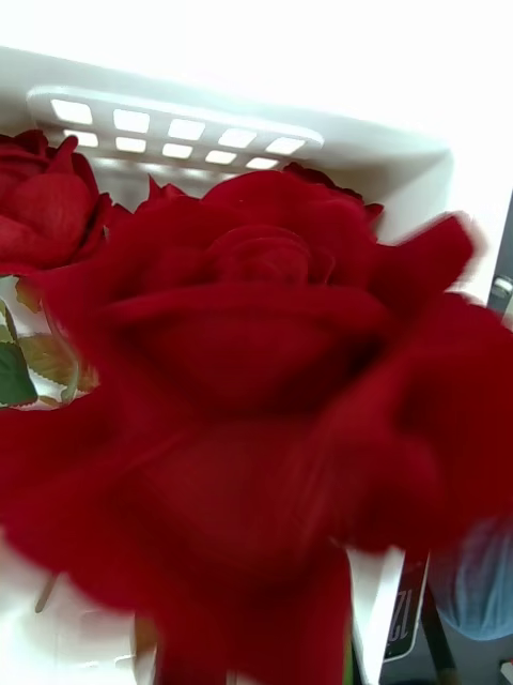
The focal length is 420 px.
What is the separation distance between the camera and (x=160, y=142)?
21.5 cm

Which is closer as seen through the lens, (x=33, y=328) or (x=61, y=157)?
(x=61, y=157)

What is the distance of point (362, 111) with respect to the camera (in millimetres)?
173

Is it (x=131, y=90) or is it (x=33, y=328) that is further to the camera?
(x=33, y=328)

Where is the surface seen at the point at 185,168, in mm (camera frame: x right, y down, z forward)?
(-40, -108, 258)

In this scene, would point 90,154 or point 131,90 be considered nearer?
point 131,90

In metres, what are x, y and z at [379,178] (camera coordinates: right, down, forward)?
(0.070, -0.089, 0.225)

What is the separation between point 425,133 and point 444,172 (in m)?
0.023

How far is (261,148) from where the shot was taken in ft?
0.705

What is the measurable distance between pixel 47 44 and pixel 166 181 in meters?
0.118

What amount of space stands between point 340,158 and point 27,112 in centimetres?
14.8

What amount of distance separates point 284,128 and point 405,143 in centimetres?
5.5

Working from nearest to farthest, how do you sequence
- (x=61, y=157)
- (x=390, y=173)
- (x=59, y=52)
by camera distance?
(x=59, y=52) → (x=61, y=157) → (x=390, y=173)

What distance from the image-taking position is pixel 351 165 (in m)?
0.225

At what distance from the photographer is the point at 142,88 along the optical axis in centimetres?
16.1

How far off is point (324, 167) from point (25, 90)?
147 millimetres

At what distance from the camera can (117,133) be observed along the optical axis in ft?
0.653

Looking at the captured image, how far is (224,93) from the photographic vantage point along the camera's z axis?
16.1 cm

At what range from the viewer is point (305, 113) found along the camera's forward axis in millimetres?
170

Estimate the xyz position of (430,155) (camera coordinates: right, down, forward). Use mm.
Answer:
(83, -87, 194)

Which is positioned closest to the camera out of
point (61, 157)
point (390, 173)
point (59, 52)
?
point (59, 52)

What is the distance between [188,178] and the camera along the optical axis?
0.260 meters

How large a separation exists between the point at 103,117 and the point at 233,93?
6.1 cm
